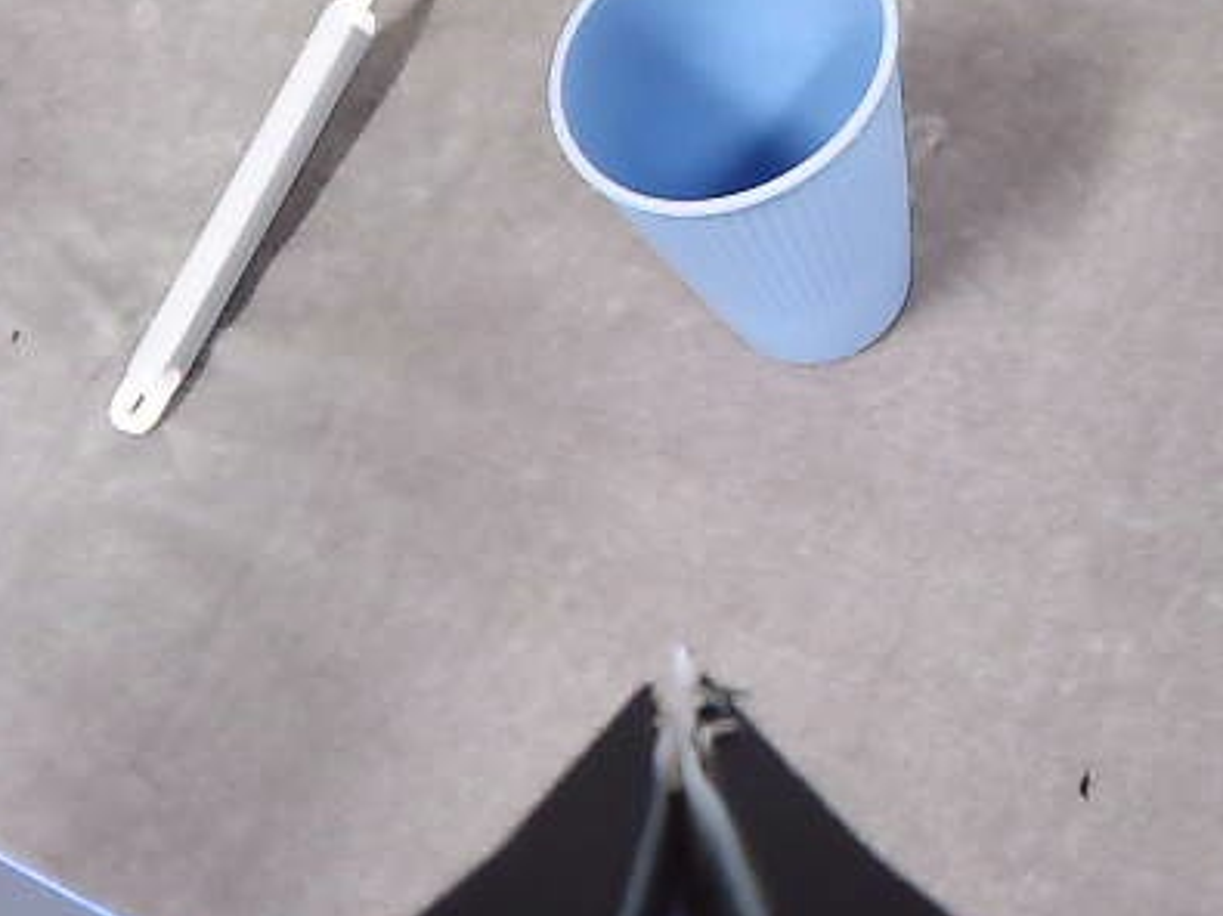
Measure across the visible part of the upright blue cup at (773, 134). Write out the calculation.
Actual span ~ 7.7 cm
Opposite edges: (561, 150), (901, 126)
Apparent span = sqrt((901 - 561)**2 + (150 - 126)**2) = 341 px
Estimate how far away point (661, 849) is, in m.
0.107
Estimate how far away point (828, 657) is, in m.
0.368
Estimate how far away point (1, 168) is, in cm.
53.2
